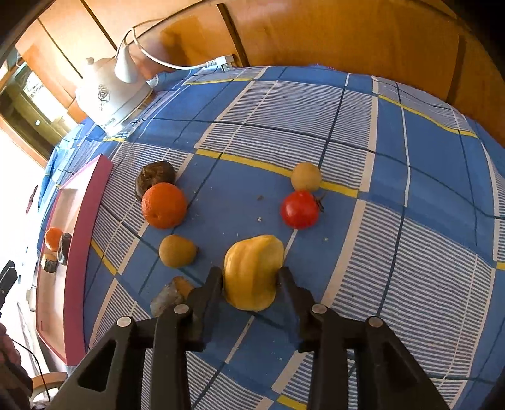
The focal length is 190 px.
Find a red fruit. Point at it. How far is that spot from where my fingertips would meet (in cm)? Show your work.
Where the fingertips would meet: pixel (250, 273), depth ≈ 12.9 cm
Red fruit: pixel (299, 208), depth ≈ 12.2 cm
Ahead = object depth - fingertip depth = 12.2 - 12.9 = -0.7 cm
Right of the fingertips ≈ 3.1 cm
Down from the fingertips ≈ -4.4 cm
Total distance = √(ahead² + right² + down²) = √((-0.7)² + 3.1² + (-4.4)²) = 5.4 cm
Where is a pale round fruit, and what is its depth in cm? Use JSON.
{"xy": [305, 177], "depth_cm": 13.2}
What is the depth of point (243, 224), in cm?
14.8
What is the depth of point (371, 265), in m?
0.11
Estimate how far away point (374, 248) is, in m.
0.11
